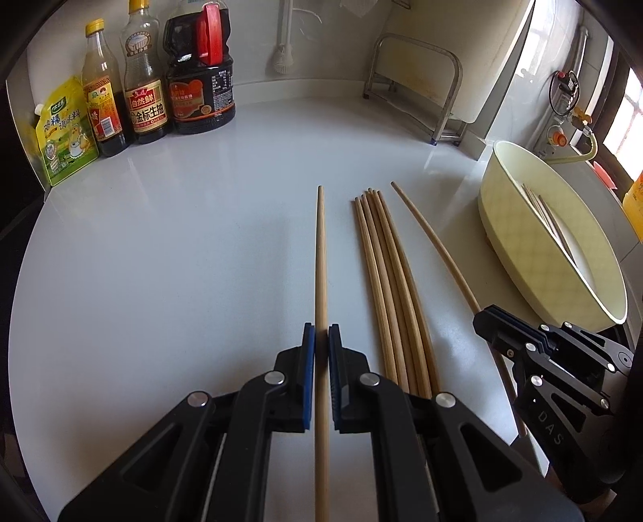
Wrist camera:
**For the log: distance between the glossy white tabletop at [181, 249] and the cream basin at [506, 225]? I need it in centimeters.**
The distance is about 29.6 centimeters.

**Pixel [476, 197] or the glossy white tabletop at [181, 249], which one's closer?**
Closer: the glossy white tabletop at [181, 249]

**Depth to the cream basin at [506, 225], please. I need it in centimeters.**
I'd estimate 18.4 centimeters.

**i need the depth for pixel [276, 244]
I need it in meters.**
0.194 meters or so.

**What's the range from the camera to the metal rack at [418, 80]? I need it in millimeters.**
About 309 millimeters.

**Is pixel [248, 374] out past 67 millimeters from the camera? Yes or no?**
yes

